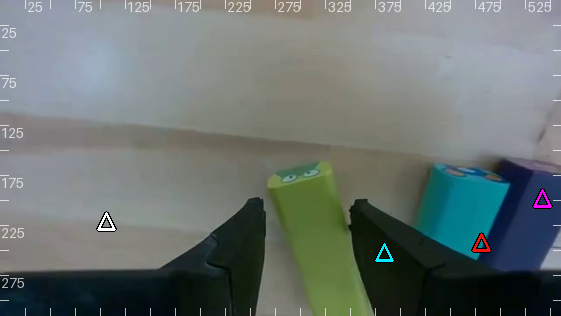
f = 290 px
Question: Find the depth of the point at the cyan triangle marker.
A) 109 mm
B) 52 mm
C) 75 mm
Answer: C)

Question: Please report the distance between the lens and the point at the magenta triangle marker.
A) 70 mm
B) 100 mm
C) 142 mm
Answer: B)

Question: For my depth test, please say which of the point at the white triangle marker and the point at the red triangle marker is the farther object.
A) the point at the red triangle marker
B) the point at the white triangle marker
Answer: B)

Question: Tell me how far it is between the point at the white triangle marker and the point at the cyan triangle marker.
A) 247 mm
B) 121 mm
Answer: B)

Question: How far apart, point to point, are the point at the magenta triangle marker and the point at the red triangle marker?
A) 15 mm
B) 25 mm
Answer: B)

